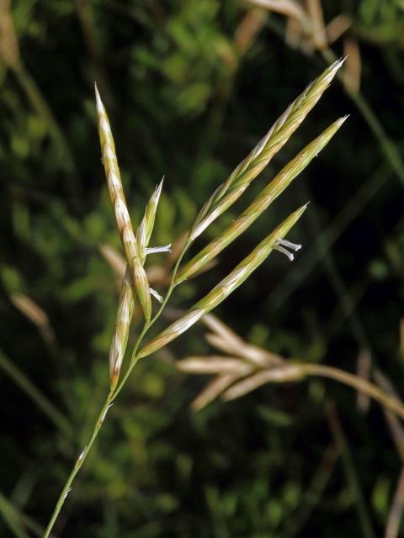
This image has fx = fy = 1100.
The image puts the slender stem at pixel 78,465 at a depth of 13.4 centimeters.
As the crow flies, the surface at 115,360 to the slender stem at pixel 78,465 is 1.5 centimeters.
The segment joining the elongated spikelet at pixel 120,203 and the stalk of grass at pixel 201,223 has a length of 1.1 centimeters.
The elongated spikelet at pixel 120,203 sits 14.3 centimeters from the camera.
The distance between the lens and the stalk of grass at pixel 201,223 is 14.0 centimeters.
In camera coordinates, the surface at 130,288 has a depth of 14.3 centimeters.
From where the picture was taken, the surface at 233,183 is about 13.9 centimeters away.
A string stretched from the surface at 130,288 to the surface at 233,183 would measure 1.9 centimeters.
